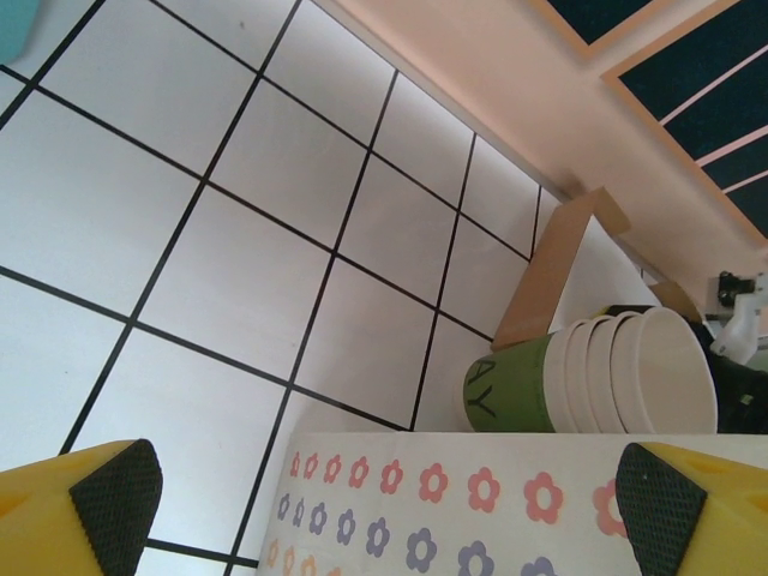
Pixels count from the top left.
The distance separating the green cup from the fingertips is 25.0 centimetres.
